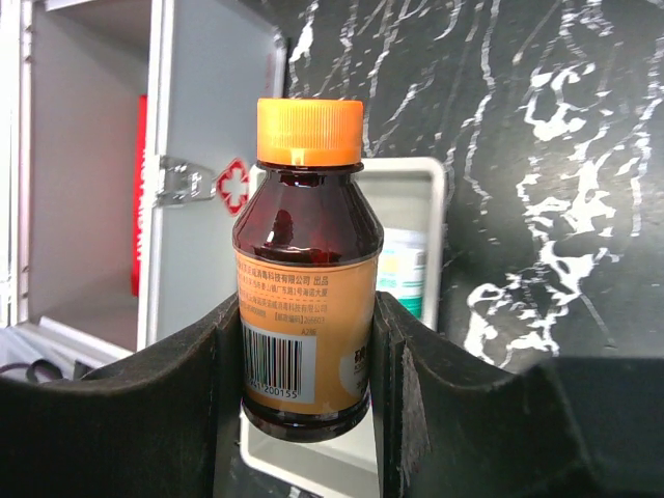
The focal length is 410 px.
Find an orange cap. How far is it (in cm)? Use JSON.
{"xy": [303, 132], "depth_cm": 10.1}
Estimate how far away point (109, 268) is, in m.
0.37
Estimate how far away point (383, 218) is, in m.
0.29
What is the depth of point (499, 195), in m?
0.25
